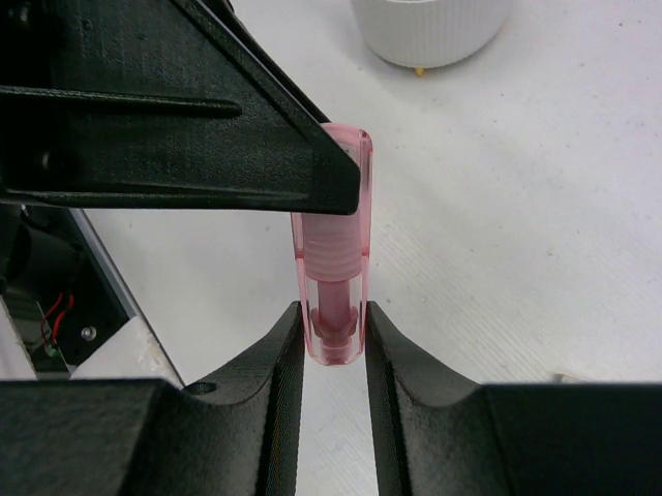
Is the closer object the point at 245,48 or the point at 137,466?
the point at 137,466

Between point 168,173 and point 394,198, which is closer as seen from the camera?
point 168,173

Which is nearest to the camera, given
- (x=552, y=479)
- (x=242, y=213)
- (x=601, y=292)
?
(x=552, y=479)

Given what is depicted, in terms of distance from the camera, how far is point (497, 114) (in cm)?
36.7

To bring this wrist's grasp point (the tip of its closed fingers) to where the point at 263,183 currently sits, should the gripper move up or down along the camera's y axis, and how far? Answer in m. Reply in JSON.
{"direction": "up", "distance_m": 0.036}

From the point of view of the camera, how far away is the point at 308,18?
452mm

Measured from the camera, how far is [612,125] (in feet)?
1.115

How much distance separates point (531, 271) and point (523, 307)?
30 mm

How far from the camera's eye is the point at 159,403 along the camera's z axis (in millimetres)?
37

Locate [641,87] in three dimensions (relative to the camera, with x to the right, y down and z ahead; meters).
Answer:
(0.259, -0.143, 0.343)

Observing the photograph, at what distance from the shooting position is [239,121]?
10.0 cm

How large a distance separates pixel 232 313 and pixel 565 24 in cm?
41.1

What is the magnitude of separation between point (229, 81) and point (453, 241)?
0.278 metres

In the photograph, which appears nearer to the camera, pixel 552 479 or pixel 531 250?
pixel 552 479

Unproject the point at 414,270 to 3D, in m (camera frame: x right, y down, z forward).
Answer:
(0.063, 0.013, 0.345)

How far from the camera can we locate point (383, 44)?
1.209 feet

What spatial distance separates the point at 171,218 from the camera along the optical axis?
41.9 cm

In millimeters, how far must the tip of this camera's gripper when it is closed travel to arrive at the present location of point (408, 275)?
205

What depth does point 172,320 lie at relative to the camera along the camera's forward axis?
15.16 inches

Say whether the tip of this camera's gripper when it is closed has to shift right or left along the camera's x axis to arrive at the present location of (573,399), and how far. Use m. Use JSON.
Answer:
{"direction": "right", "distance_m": 0.021}

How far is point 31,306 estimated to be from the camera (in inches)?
16.76

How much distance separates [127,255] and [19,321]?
138mm

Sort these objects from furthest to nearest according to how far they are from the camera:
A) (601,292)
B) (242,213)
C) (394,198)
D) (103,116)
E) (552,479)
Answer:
(242,213) → (394,198) → (601,292) → (103,116) → (552,479)

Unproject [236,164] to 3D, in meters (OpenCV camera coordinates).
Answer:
(-0.026, -0.023, 0.102)

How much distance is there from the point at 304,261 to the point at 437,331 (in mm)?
225

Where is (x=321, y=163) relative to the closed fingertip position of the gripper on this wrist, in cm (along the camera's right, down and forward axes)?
(-0.3, -4.1, -4.4)

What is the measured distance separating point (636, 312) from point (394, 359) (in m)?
0.293
